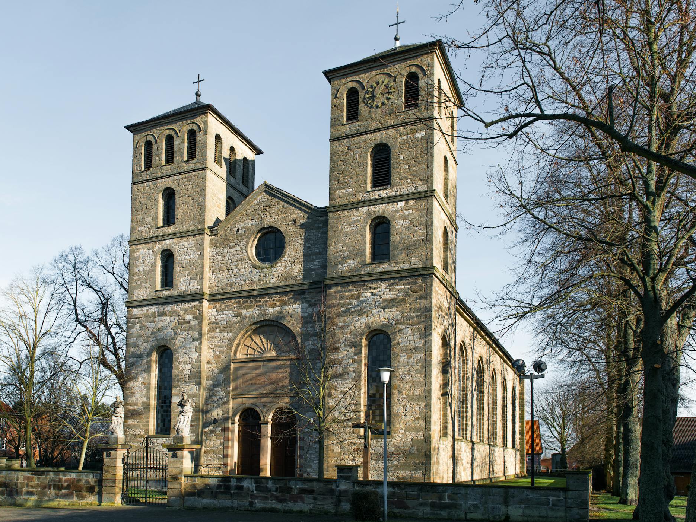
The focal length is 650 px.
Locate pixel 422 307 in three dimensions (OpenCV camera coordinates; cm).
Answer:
(252, 158, 2223)

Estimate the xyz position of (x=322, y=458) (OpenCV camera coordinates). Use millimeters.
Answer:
(-879, 6829, 22625)

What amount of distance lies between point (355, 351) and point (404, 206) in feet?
17.9

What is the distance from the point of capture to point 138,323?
27.5 m

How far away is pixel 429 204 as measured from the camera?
2310cm

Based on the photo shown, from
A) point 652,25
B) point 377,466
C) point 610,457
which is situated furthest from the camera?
point 610,457

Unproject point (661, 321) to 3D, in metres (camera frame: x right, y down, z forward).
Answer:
(6.25, 1.20, 13.05)

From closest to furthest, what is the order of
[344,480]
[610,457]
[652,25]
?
[652,25] < [344,480] < [610,457]

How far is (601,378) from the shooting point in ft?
83.6

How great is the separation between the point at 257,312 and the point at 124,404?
7.07 metres

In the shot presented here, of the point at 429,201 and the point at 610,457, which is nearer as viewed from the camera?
the point at 429,201

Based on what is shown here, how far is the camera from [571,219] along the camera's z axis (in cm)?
1442

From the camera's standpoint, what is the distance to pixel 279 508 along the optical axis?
1746 centimetres

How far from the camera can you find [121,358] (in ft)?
128

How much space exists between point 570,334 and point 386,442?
228 inches

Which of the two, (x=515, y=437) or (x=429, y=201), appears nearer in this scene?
(x=429, y=201)

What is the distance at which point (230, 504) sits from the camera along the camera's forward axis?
716 inches

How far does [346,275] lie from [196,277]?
22.9 ft

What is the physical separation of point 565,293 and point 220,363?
1533 centimetres

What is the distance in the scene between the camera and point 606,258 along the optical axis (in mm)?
14928

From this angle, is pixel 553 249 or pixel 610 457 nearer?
pixel 553 249

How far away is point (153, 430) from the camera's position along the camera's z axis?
26.0 meters

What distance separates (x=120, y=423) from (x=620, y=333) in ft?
59.7
